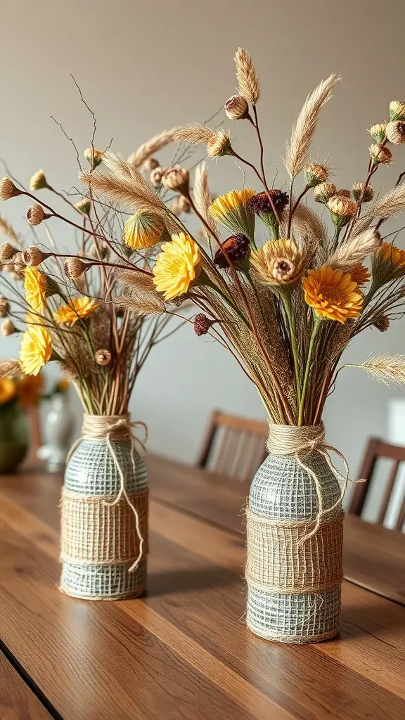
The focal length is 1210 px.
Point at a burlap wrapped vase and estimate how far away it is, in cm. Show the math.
Location: (295, 539)
Edge pixels: (291, 640), (297, 429)
Size in pixels = √((297 − 291)² + (640 − 429)²) = 211 px
Actual size ≈ 24.3 cm
Distance = focal length × actual size / size in pixels = 1210 × 24.3 / 211 = 139.4 cm
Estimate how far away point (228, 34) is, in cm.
358.7
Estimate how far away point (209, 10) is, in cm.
354.7
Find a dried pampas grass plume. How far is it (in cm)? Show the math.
Location: (307, 126)
Edge pixels: (288, 174), (332, 73)
Size in pixels = √((332 − 288)² + (174 − 73)²) = 110 px
Actual size ≈ 12.0 cm
Distance = focal length × actual size / size in pixels = 1210 × 12.0 / 110 = 132.0 cm
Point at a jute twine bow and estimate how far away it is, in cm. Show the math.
Location: (115, 433)
Edge pixels: (103, 415), (138, 564)
Size in pixels = √((138 − 103)² + (564 − 415)²) = 153 px
Actual size ≈ 19.7 cm
Distance = focal length × actual size / size in pixels = 1210 × 19.7 / 153 = 155.8 cm
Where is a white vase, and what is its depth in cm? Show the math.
Location: (57, 432)
Edge pixels: (53, 472), (62, 392)
Size in pixels = √((62 − 53)² + (472 − 392)²) = 81 px
Actual size ≈ 16.8 cm
Distance = focal length × actual size / size in pixels = 1210 × 16.8 / 81 = 251.0 cm
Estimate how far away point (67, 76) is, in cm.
334.2
